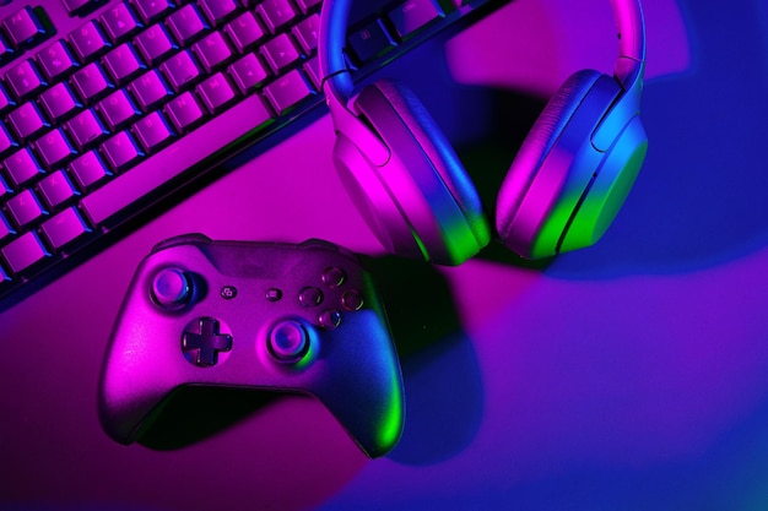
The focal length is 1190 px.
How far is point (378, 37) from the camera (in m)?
0.641
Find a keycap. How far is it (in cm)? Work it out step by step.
Pixel: (174, 159)
Endpoints: (86, 213), (263, 105)
Span in pixels = sqrt((263 - 86)**2 + (213 - 105)**2) = 207 px
True span ~ 11.0 cm
Distance = focal length * true span / span in pixels = 1190 * 11.0 / 207 = 63.2 cm
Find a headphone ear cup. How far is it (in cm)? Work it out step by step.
Pixel: (567, 173)
Endpoints: (528, 256), (611, 77)
Span in pixels = sqrt((611 - 528)**2 + (256 - 77)**2) = 197 px
True span ~ 9.6 cm
Distance = focal length * true span / span in pixels = 1190 * 9.6 / 197 = 58.0 cm
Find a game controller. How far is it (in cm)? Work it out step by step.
Pixel: (254, 335)
Endpoints: (117, 325), (394, 347)
Span in pixels = sqrt((394 - 117)**2 + (347 - 325)**2) = 278 px
True span ~ 14.5 cm
Distance = focal length * true span / span in pixels = 1190 * 14.5 / 278 = 62.1 cm
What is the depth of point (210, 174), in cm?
65.6
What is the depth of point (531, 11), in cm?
66.5
